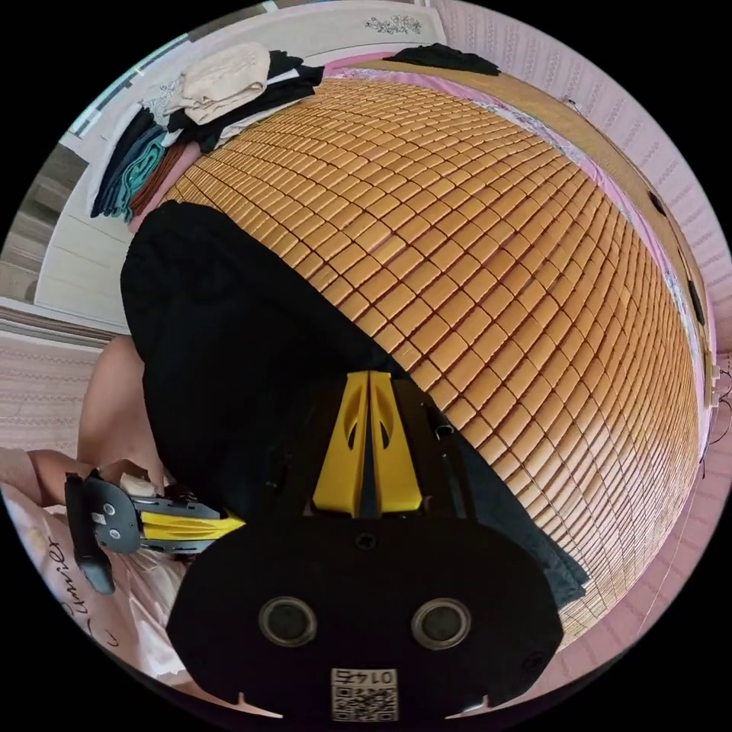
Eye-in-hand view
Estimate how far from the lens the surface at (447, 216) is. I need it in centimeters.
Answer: 18.7 cm
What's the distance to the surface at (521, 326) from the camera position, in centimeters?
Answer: 17.3 cm
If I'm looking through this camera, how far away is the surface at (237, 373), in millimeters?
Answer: 186 mm
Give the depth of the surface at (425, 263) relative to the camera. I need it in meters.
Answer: 0.187 m
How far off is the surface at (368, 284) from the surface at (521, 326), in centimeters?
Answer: 15.3 cm
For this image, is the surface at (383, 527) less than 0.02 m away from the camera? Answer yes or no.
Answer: no
